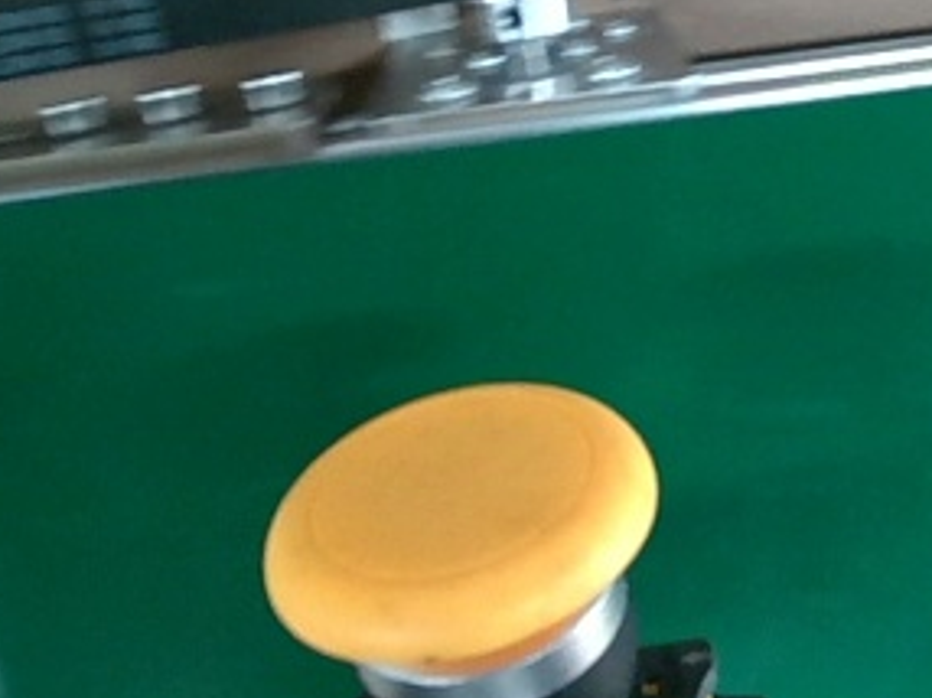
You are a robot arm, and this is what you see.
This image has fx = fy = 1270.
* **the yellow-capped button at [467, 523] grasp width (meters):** 0.042
